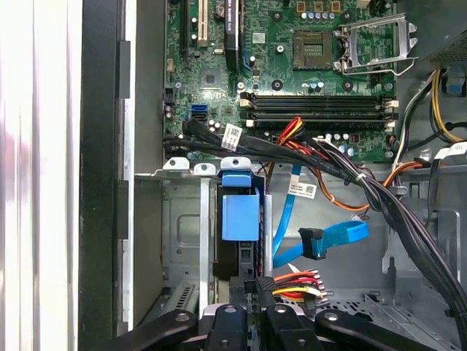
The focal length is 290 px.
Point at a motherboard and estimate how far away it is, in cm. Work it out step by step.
Location: (253, 65)
Opposite edges: (166, 81), (393, 81)
Span in the image = 393 − 166 = 227 px
Physical span ≈ 24.2 cm
Depth = focal length × physical span ÷ span in the image = 290 × 24.2 ÷ 227 = 30.9 cm
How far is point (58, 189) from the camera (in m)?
0.329
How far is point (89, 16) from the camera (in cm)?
15.2
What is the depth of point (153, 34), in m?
0.270
